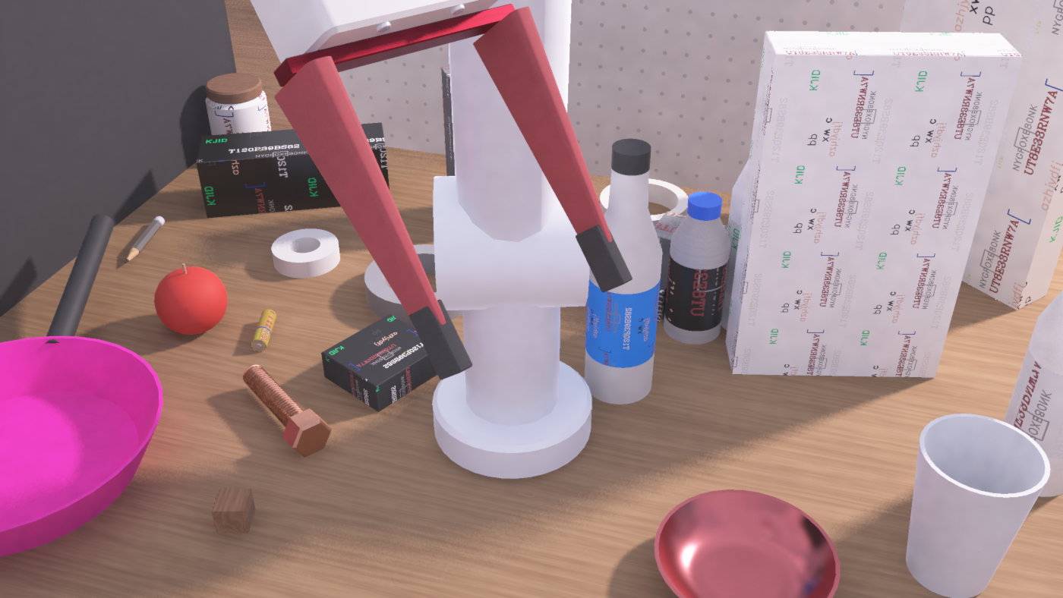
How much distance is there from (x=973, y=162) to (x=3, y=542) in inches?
30.58

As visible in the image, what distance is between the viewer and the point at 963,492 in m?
0.667

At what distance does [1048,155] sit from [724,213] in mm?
349

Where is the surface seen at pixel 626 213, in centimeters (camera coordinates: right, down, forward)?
(7.4, -6.7, 81.5)

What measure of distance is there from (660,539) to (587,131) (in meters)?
0.952

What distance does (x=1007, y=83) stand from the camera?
0.779 metres

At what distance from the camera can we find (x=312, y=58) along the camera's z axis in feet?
1.116

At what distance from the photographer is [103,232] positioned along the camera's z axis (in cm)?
101.7

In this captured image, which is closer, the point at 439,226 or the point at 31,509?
the point at 439,226

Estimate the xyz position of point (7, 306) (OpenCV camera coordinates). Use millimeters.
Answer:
(-514, 7, 1023)

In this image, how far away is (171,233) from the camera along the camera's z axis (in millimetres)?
1149

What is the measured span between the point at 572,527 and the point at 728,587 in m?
0.123

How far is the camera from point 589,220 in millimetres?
397

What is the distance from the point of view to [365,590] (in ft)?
2.412

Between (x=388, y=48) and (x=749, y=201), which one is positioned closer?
(x=388, y=48)

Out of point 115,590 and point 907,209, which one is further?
point 907,209

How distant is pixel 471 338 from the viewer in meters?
0.797
